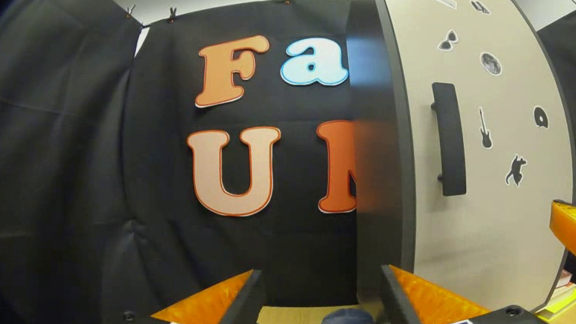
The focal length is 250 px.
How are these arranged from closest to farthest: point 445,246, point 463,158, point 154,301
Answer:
1. point 463,158
2. point 445,246
3. point 154,301

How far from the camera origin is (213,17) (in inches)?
34.29

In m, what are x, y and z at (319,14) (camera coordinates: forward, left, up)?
(0.827, -0.105, 0.684)

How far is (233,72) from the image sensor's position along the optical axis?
2.680ft

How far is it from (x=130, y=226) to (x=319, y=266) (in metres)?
0.684

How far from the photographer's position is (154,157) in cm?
81.0

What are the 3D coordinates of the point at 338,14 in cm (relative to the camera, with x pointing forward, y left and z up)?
(81.7, -18.3, 68.5)

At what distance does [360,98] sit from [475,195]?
13.12 inches

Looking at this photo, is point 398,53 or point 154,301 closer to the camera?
point 398,53

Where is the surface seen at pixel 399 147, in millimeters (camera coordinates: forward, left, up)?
(268, -132, 20)

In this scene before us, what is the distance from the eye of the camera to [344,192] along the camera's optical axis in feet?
2.310

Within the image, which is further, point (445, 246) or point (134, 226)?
point (134, 226)

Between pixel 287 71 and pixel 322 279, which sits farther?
pixel 287 71

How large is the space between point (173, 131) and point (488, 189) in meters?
0.912

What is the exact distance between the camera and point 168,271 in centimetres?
76.7

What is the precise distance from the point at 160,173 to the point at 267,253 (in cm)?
49.6

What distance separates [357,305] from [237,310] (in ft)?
2.508

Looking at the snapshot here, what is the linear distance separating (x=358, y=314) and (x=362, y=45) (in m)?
0.580

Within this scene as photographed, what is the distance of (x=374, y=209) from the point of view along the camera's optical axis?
406 millimetres

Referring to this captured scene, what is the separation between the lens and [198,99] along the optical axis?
81.5 cm

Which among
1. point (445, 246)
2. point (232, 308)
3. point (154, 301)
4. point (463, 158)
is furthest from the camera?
point (154, 301)

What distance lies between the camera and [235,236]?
756 mm

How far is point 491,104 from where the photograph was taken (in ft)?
0.788
